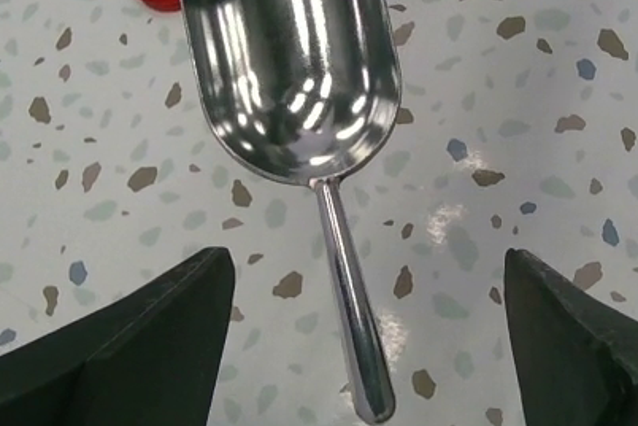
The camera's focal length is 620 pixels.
Query: Sideways, where's the shiny metal scoop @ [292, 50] compared to the fingertips? Tell me briefly.
Result: About 2.2 centimeters to the left, I think.
Query: How far ahead of the fingertips, in the direction they point, is the shiny metal scoop? Tell me briefly.
Result: Roughly 6.1 centimeters ahead of the tips.
